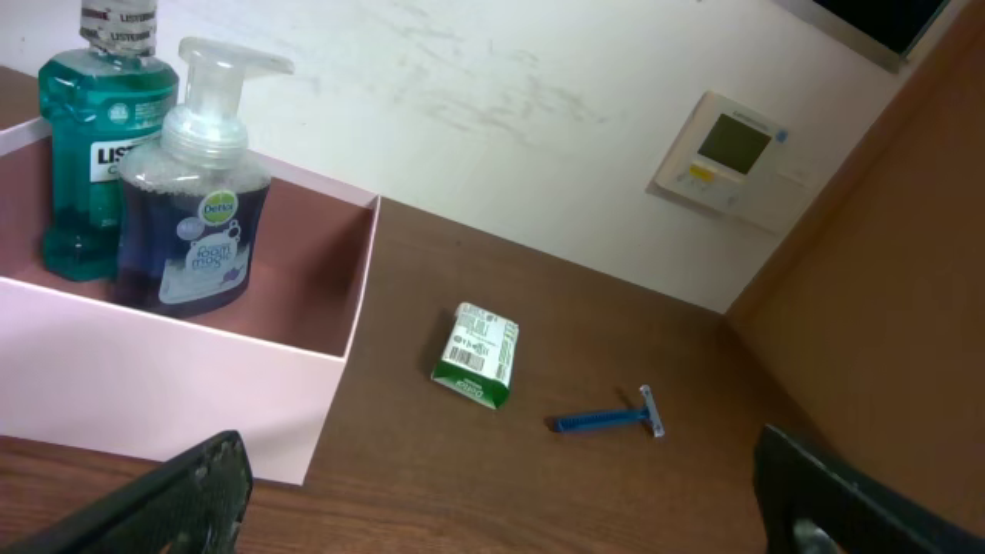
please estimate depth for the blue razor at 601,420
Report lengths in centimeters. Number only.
40
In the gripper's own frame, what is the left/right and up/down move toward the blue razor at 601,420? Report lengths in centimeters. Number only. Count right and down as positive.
(+9, +20)
